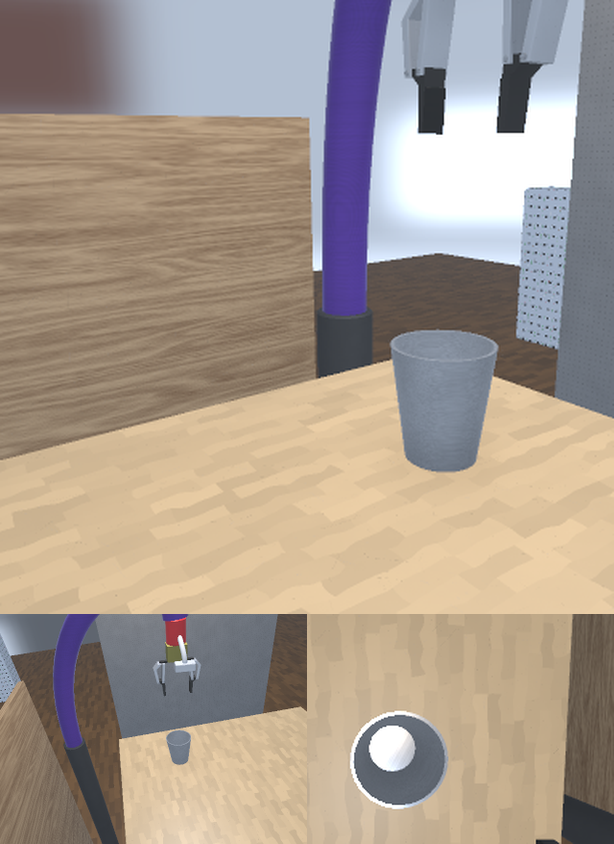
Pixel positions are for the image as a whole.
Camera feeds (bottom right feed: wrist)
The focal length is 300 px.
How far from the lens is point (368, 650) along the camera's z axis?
349 millimetres

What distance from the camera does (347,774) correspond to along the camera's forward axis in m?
0.35

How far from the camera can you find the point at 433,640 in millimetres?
371

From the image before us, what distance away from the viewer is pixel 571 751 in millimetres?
897

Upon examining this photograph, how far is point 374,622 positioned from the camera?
350 mm

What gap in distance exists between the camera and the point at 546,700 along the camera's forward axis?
0.42 m

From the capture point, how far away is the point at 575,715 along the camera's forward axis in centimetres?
88.4
